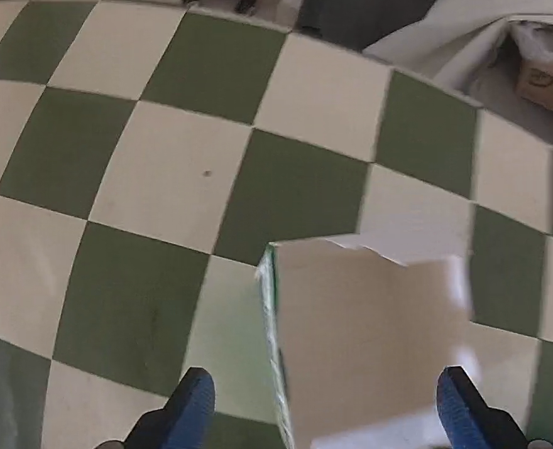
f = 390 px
checking depth order, the surface at (388, 179) or the surface at (156, 343) nearer the camera? The surface at (156, 343)
Camera distance of the checkered table at pixel (84, 145)? (Unit: centimeters) 24.2 centimeters
How far apart are the surface at (117, 189) and the checkered table at pixel (84, 145) in real space, point to point? (Unit: centimeters) 4.5 centimeters
Depth to the surface at (153, 400), please. (Unit: centimeters) 20.4 centimeters
What's the depth of the surface at (502, 306) in this frame? (Unit: centimeters) 25.4 centimeters
Looking at this photo, what's the depth of the surface at (361, 43)? (Unit: centimeters) 96.3 centimeters
Checking: how far is the surface at (117, 189) from my camera right now? (Unit: centimeters) 23.6 centimeters
what's the real distance the surface at (361, 43) to the surface at (153, 400)
(Unit: centimeters) 101.3 centimeters
